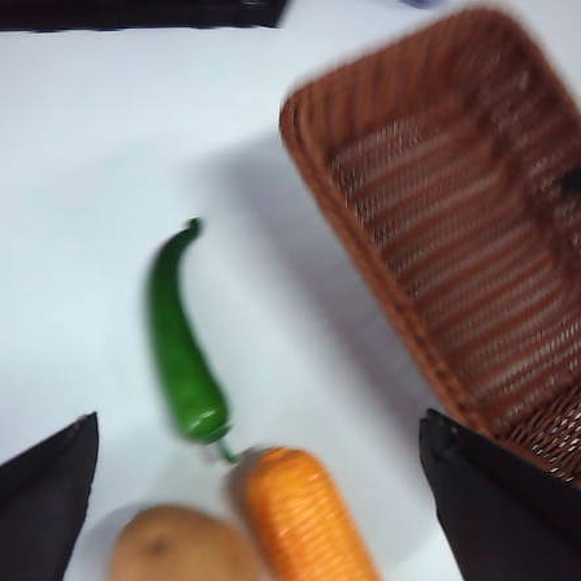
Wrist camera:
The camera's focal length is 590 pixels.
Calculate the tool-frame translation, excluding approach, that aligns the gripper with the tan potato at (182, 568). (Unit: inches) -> 1.3 inches to the left, then 4.6 inches down
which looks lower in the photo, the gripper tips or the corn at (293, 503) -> the corn at (293, 503)
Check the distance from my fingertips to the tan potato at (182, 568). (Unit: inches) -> 5.7 inches
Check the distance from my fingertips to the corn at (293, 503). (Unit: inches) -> 6.9 inches
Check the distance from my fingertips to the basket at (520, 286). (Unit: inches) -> 12.8 inches
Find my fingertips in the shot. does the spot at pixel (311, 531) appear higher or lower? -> lower
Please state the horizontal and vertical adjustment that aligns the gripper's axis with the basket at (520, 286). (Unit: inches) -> 6.9 inches to the right, then 2.1 inches down
